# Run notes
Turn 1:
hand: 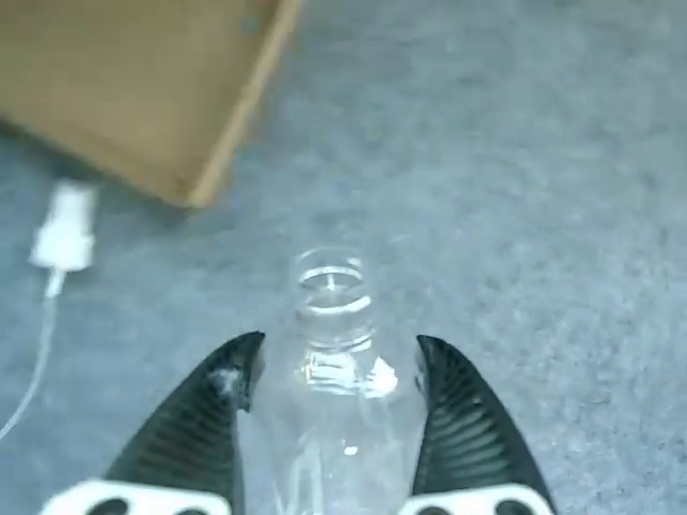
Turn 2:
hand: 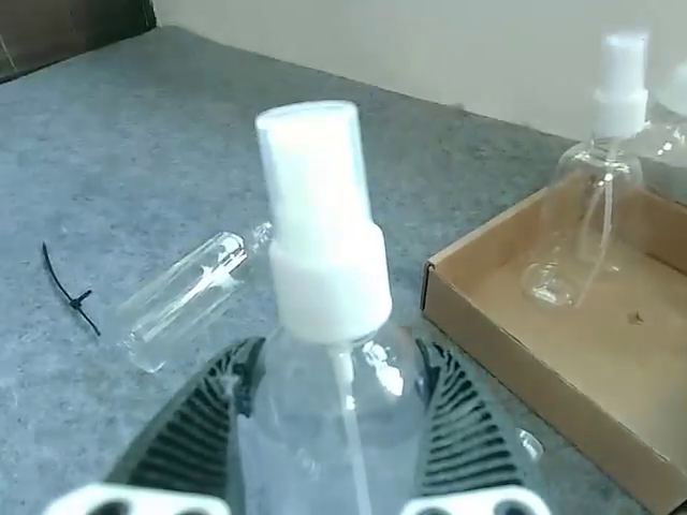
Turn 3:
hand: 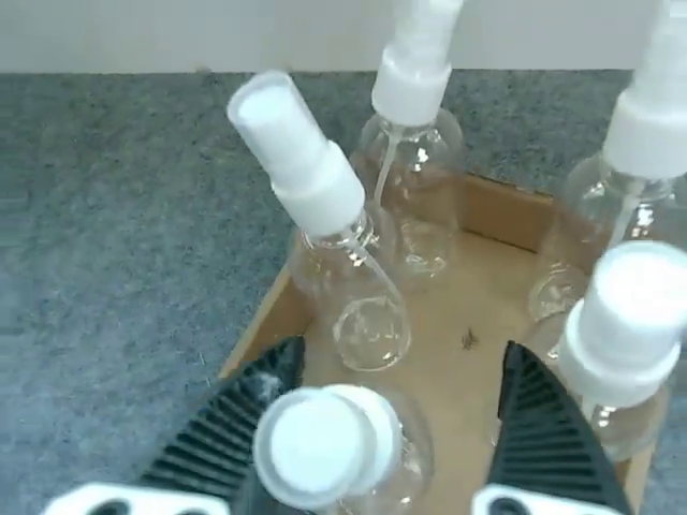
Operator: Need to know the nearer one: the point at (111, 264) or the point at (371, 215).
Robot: point at (371, 215)
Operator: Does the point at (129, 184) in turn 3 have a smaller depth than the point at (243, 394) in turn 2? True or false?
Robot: false
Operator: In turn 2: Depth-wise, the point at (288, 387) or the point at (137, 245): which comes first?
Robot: point at (288, 387)
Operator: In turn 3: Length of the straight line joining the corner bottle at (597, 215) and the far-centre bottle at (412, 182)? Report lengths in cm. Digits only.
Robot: 6
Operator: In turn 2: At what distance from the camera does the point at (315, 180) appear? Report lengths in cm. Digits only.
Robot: 8
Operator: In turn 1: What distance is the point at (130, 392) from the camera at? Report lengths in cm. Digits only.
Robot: 25
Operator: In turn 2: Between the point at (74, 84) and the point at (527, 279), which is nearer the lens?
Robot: point at (527, 279)
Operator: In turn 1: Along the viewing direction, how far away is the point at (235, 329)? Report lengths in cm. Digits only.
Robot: 25
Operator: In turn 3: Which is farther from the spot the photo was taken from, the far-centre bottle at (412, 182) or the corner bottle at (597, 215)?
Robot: far-centre bottle
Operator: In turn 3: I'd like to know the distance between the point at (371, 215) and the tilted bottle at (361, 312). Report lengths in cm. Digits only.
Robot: 5
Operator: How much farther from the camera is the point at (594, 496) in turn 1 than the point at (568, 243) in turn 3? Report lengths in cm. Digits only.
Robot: 12
